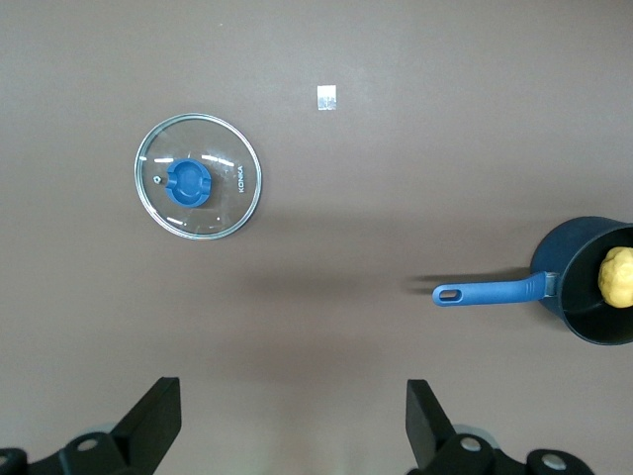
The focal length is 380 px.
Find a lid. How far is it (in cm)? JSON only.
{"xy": [198, 187], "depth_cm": 48.9}
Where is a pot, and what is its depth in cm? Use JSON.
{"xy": [584, 316], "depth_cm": 56.3}
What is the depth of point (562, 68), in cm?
50.4
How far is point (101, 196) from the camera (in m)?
0.530
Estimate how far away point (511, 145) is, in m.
0.528
